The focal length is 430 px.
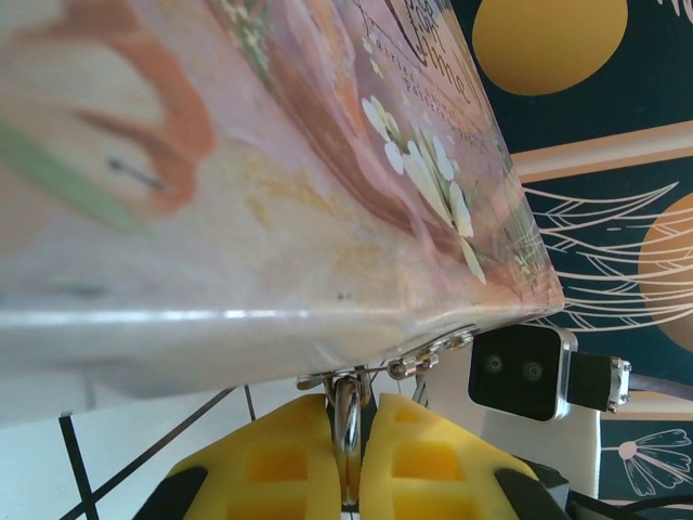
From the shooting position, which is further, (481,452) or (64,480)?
(64,480)

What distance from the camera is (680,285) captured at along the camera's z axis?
55.0cm

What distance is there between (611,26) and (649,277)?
321mm

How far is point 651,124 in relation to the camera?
52.7 cm

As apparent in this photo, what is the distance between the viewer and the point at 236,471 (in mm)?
62

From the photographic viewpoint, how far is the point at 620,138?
21.26 inches

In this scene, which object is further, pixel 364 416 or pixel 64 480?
pixel 64 480

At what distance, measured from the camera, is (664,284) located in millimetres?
555

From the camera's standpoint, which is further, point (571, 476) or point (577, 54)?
point (577, 54)

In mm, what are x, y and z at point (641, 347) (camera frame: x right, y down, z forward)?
(405, 115, 578)

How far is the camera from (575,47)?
53.8cm

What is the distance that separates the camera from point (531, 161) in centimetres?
57.9

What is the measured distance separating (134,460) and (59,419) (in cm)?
3.9

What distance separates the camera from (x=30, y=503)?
5.19 inches

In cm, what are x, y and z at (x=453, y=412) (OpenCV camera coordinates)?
(17.1, 23.6, 67.3)

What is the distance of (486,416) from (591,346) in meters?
0.481
